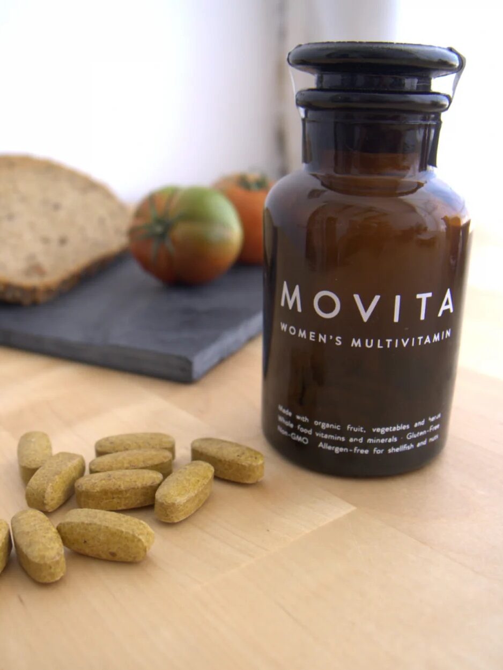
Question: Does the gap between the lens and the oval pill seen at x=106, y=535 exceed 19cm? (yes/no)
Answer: Yes

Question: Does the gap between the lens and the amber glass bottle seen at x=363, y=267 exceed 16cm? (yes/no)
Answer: Yes

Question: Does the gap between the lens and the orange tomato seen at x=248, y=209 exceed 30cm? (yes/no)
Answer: Yes

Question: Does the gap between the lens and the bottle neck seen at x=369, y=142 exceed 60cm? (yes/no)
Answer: No

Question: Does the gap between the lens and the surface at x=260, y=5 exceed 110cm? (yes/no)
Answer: No

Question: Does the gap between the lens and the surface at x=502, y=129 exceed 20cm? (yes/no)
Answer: Yes

